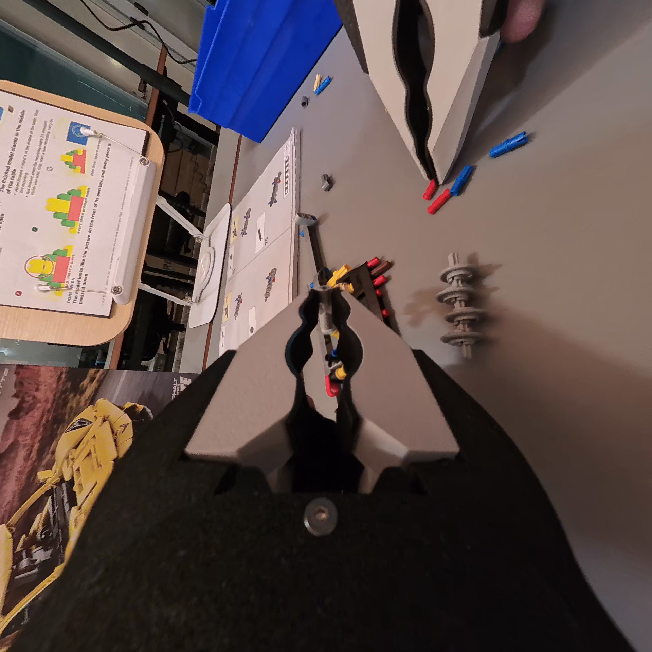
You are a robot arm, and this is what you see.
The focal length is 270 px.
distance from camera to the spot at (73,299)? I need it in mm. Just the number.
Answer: 361
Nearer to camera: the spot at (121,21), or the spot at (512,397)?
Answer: spot at (512,397)
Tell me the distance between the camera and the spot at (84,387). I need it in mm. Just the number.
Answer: 359
